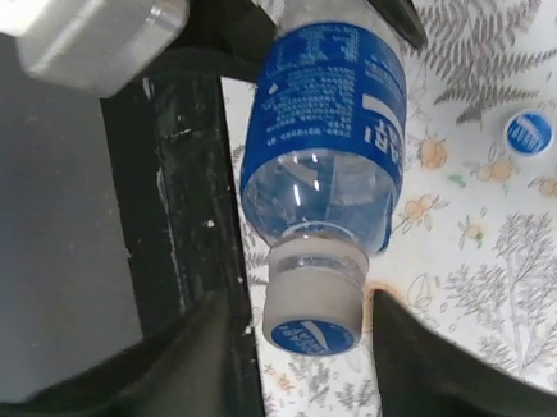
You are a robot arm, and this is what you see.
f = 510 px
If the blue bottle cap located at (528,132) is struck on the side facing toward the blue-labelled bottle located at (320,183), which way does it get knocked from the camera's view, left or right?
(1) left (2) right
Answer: 2
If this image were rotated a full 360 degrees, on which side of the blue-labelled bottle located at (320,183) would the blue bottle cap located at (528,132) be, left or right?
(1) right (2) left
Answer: 1
